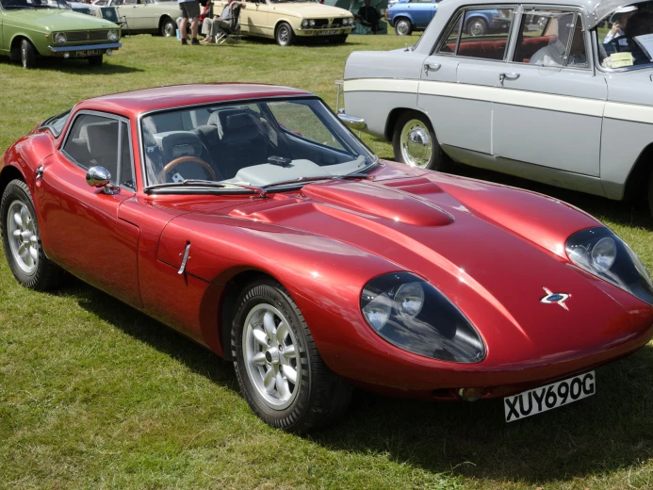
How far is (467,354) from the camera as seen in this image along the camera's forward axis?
3149 millimetres

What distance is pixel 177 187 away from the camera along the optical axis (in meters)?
4.36

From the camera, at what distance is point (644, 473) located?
326 centimetres

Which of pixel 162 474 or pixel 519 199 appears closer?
pixel 162 474

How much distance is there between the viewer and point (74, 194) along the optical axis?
4.79 m

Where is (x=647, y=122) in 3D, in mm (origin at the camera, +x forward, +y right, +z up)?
(6151, 2310, 884)

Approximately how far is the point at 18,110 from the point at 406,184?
9.35m

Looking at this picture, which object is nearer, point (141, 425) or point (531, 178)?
point (141, 425)

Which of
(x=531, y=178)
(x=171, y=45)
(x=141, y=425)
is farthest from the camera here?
(x=171, y=45)

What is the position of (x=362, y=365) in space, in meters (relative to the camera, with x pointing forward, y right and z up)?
(3.21, 0.13, -0.45)

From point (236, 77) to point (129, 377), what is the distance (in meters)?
12.1

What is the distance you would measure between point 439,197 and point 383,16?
23.2m

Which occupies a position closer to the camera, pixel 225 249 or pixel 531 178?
pixel 225 249

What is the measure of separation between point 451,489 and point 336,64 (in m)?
14.7

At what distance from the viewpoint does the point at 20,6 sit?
1570 centimetres

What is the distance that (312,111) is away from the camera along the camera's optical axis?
510cm

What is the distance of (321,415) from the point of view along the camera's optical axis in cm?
346

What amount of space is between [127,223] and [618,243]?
237cm

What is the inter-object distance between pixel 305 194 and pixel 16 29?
42.2 ft

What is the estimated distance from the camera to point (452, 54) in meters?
7.89

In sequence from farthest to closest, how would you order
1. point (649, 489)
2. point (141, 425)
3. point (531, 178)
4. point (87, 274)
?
point (531, 178)
point (87, 274)
point (141, 425)
point (649, 489)

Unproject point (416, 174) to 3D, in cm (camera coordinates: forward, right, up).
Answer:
(479, 50, 39)

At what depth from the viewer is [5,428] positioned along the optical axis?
3.82 meters
